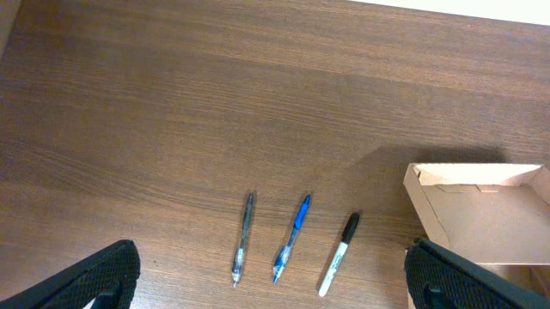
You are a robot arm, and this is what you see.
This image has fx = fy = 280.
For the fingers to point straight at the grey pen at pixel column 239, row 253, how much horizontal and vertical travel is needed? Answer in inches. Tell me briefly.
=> Shift 2.3 inches left and 10.2 inches down.
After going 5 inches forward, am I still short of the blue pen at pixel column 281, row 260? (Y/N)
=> Y.
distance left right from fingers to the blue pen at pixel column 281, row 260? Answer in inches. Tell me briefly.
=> Roughly 0.3 inches right for the blue pen at pixel column 281, row 260.
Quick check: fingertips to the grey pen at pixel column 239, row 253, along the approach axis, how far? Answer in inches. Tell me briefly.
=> I'd say 9.9 inches.
